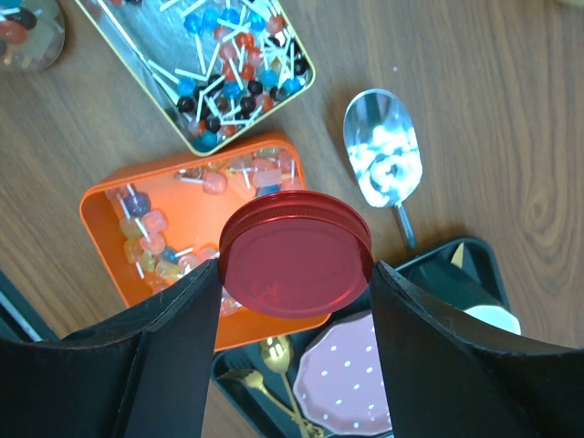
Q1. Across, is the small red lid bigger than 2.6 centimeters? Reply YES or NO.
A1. YES.

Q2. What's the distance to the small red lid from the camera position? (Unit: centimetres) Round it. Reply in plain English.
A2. The camera sees the small red lid at a depth of 14 centimeters.

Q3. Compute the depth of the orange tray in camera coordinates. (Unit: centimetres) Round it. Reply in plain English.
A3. The distance from the camera to the orange tray is 36 centimeters.

